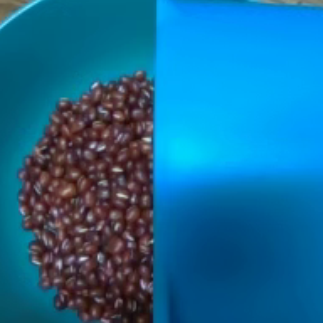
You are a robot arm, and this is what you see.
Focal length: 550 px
Depth-wise, the surface at <51, 19> or the scoop seen at <273, 180>: which comes first? Answer: the scoop seen at <273, 180>
Pick the nearer of the surface at <256, 132> and the surface at <132, 160>. Answer: The surface at <256, 132> is closest.
how far away is the surface at <306, 199> from the camera in this shot
Answer in centimetres. Answer: Maybe 9.0 cm.
Give the depth of the surface at <261, 219> relative to the camera. Answer in centimetres. Answer: The depth is 8.9 cm.
